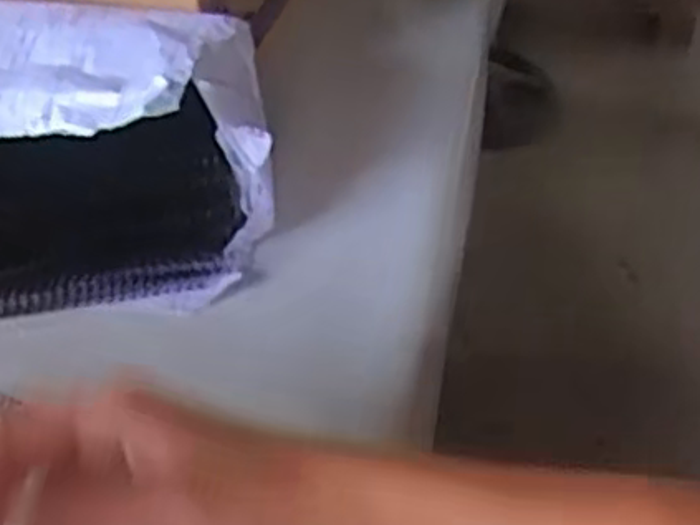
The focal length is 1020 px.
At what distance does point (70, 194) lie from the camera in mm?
571

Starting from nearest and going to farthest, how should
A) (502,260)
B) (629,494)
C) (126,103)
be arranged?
1. (629,494)
2. (126,103)
3. (502,260)

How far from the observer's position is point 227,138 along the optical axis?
561 mm

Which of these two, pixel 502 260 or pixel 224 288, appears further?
pixel 502 260

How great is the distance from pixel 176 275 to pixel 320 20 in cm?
35.5

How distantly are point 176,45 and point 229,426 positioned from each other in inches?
10.31

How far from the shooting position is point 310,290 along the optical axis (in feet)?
1.91

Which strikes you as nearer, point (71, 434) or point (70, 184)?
point (71, 434)

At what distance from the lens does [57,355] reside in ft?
1.80

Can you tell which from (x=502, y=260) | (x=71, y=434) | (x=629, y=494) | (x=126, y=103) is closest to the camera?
(x=71, y=434)

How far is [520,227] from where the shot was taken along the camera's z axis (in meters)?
1.79

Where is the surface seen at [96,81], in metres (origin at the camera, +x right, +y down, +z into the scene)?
(-0.133, -0.095, 0.533)

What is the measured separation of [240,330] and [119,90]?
14.4cm

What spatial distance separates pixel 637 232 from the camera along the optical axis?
1867mm

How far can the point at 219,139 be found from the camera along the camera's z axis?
561mm

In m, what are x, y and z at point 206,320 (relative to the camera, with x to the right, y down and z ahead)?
(-0.079, 0.031, 0.565)

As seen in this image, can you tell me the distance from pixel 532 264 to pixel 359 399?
1248mm

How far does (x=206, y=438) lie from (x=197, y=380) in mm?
210

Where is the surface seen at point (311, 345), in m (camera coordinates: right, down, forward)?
(-0.021, 0.045, 0.560)

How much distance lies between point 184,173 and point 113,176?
3.9 centimetres

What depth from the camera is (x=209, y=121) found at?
0.55 meters

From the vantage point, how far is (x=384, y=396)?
55.2cm
